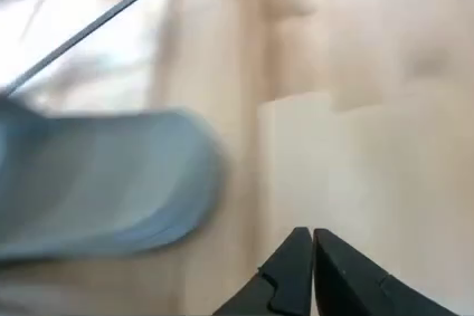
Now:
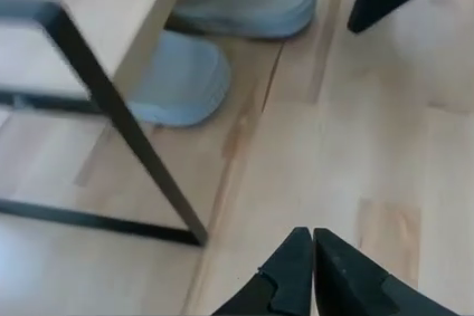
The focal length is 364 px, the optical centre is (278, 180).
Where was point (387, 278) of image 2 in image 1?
on the gripper
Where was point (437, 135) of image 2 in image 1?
out of view
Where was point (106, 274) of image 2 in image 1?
out of view
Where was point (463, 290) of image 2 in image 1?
out of view
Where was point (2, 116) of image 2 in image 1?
out of view
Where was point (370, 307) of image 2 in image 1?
on the gripper
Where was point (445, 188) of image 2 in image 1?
out of view
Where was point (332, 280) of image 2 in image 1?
on the gripper
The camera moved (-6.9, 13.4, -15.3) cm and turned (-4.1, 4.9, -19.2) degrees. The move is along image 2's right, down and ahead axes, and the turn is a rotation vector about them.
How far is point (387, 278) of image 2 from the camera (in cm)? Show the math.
Same point in image 1: it moves with the camera, so can't triangulate
Estimated depth ≈ 7.2 cm
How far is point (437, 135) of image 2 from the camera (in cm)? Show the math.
Same point in image 1: out of view, so can't triangulate
Estimated depth ≈ 28.6 cm
